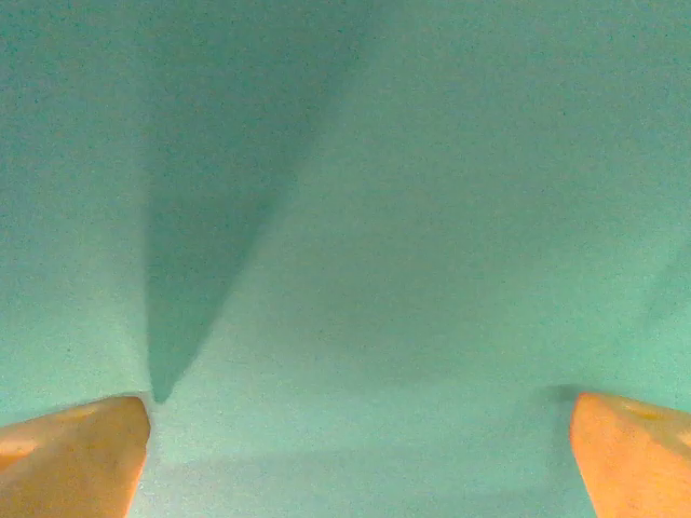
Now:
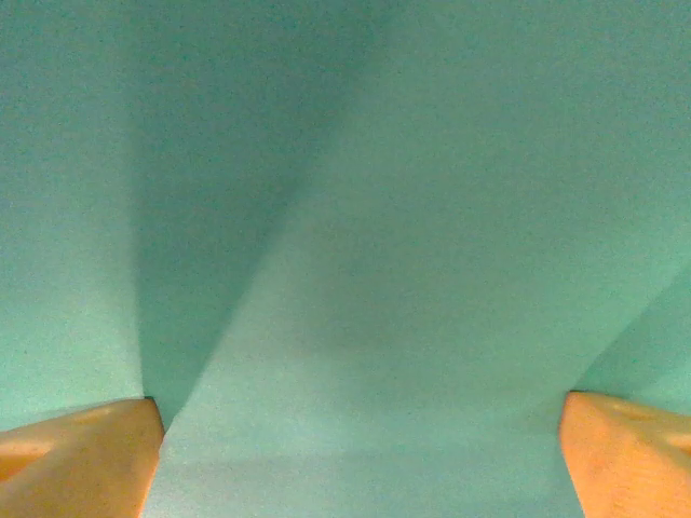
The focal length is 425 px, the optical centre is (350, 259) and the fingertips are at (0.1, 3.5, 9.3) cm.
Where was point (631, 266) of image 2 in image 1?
[634, 261]
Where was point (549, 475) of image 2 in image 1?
[555, 471]
